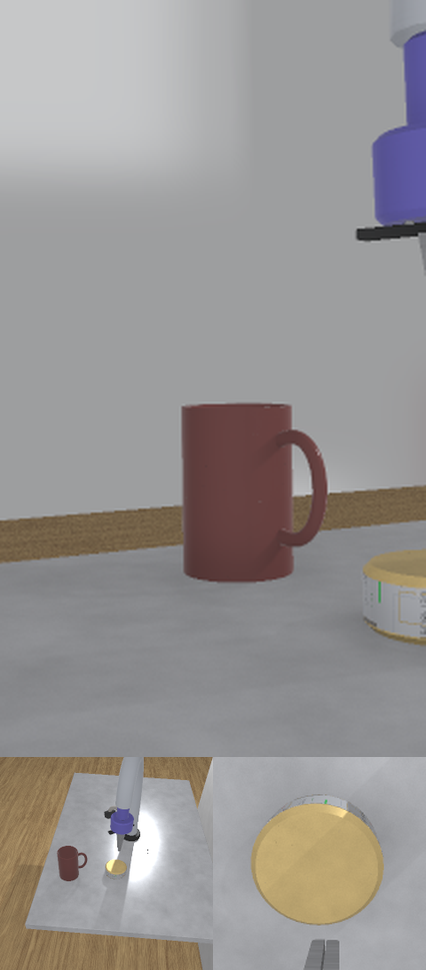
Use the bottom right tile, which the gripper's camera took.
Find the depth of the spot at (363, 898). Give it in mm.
197 millimeters
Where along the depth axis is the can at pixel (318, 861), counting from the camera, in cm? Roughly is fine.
19 centimeters
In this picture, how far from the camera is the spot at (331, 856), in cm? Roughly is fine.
19 centimeters
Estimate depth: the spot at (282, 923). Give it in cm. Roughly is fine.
25 centimeters
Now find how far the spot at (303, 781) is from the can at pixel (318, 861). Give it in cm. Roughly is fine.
6 centimeters
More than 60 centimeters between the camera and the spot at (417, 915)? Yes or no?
no
